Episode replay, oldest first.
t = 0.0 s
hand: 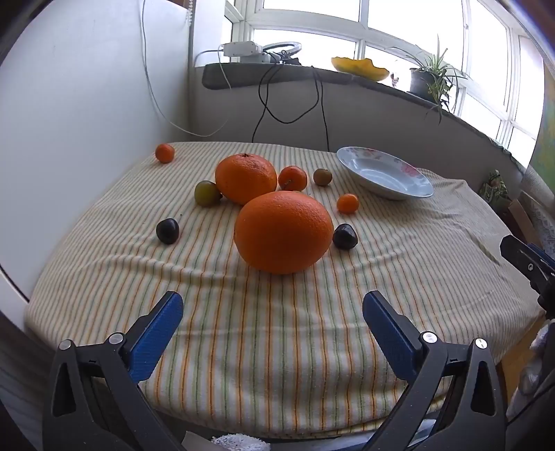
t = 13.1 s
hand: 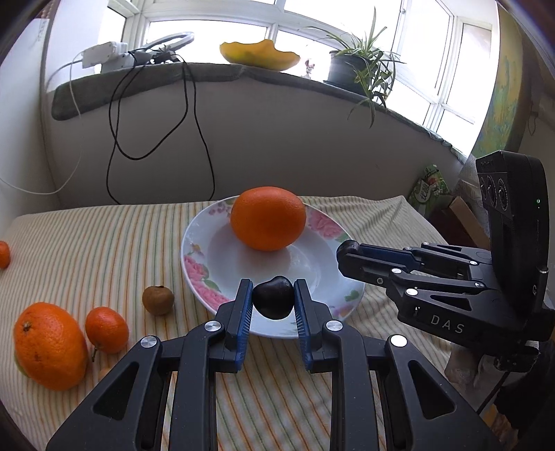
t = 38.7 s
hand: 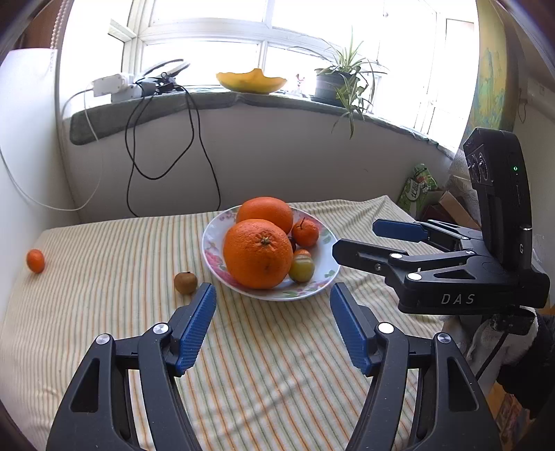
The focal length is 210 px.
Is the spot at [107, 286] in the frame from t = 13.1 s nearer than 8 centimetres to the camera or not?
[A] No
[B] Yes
[A] No
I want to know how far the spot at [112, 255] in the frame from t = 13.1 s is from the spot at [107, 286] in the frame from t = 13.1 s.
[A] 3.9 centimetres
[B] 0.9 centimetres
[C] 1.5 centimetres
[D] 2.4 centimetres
[A] 3.9 centimetres
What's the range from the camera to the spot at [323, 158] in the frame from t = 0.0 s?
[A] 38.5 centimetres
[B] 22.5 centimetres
[A] 38.5 centimetres
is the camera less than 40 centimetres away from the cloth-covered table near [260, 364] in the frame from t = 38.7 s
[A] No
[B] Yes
[B] Yes
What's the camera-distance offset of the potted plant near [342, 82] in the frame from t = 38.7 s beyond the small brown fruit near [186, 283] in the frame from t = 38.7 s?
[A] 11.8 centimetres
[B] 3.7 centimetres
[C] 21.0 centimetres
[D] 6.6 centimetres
[C] 21.0 centimetres
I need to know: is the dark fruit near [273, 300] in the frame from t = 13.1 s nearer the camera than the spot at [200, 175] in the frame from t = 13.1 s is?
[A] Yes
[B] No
[A] Yes
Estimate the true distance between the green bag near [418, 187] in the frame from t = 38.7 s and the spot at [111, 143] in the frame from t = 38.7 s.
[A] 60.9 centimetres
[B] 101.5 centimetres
[B] 101.5 centimetres
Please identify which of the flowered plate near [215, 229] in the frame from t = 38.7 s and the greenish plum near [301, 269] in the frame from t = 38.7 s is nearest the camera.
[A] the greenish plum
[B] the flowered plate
[A] the greenish plum
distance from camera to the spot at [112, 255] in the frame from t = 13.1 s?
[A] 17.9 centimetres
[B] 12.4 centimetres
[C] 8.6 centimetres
[A] 17.9 centimetres
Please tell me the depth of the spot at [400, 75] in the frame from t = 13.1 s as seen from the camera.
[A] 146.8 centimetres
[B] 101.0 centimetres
[B] 101.0 centimetres
